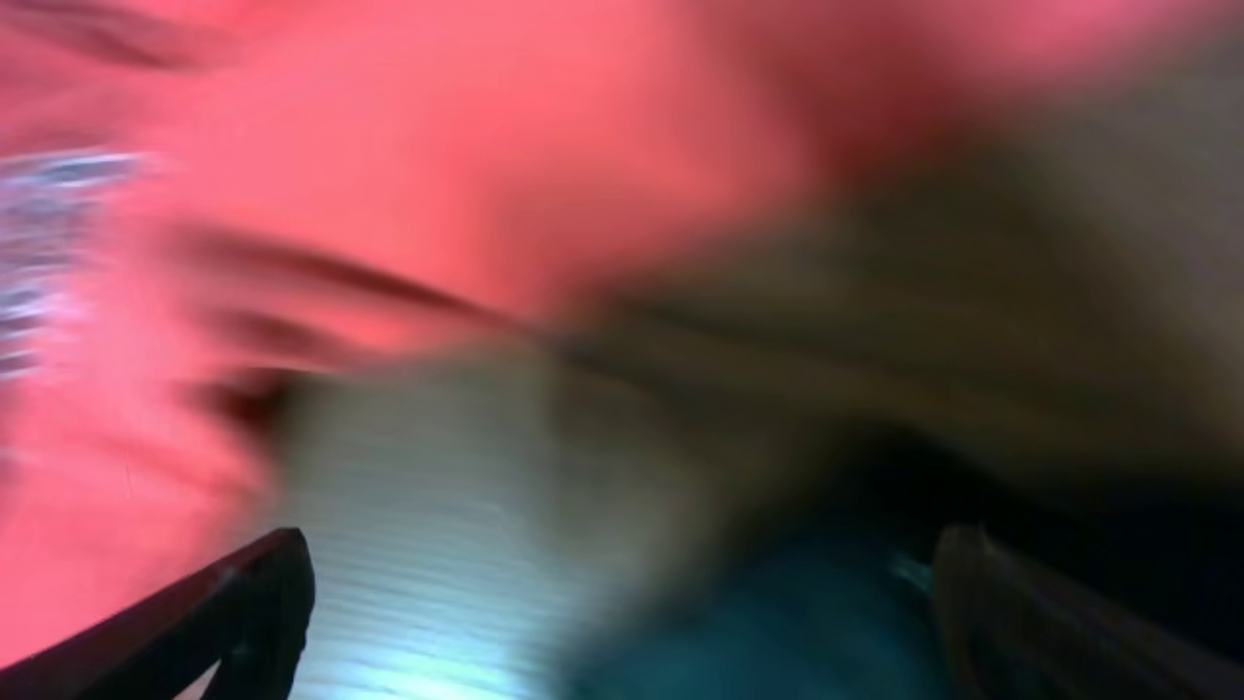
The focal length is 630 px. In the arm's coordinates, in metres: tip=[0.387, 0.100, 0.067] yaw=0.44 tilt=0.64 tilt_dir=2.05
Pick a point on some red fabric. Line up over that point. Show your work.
Red fabric: at (502, 148)
Going straight down, the gripper lands at: (625, 536)
Error right in the image ≈ -0.038 m
Error up in the image ≈ 0.113 m
Image right, in the arm's axes = (cos(yaw), sin(yaw)) = (cos(0.44), sin(0.44)) = (0.905, 0.426)
Image up, in the arm's axes = (-sin(yaw), cos(yaw)) = (-0.426, 0.905)
Move = error right × image right + error up × image up = -0.038 × (0.905, 0.426) + 0.113 × (-0.426, 0.905) = (-0.083, 0.086) m
Goal = tip + move = (0.387, 0.100) + (-0.083, 0.086) = (0.304, 0.186) m
Length of the move = √((-0.083)² + 0.086²) = 0.120 m
Lined up to begin with (within 0.02 m)? 0.120 ≥ 0.02, so no
